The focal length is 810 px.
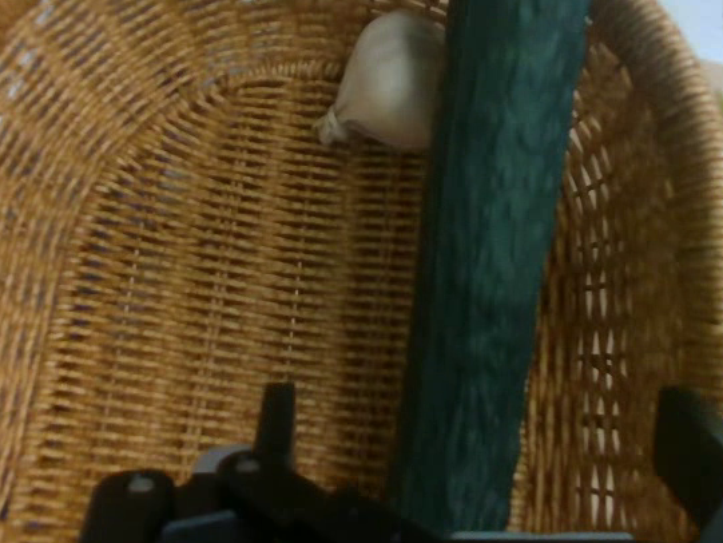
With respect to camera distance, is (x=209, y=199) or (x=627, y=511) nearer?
(x=627, y=511)

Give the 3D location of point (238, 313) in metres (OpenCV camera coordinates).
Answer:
(-0.046, 0.016, 0.302)

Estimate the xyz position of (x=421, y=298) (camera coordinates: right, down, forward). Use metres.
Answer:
(0.017, 0.008, 0.233)

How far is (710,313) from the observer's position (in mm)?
216

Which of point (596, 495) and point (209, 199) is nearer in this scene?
point (596, 495)

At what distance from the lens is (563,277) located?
0.28m

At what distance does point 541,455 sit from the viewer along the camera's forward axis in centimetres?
27.4

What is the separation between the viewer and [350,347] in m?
0.29

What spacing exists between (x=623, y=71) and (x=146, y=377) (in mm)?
195

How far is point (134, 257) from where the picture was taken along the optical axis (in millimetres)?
312

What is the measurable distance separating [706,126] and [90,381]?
223 millimetres

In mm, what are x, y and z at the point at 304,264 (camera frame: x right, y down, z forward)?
(-22, -3, 305)

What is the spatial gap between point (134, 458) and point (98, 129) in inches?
5.04

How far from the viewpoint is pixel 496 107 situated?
220 mm

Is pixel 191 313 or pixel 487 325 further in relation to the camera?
pixel 191 313

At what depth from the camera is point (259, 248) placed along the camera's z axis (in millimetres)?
309

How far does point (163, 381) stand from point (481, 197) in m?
0.14

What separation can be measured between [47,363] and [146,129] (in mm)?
100

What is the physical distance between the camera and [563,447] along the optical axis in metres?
0.27

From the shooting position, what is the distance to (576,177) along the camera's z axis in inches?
11.20

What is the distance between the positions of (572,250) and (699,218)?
6.3 cm
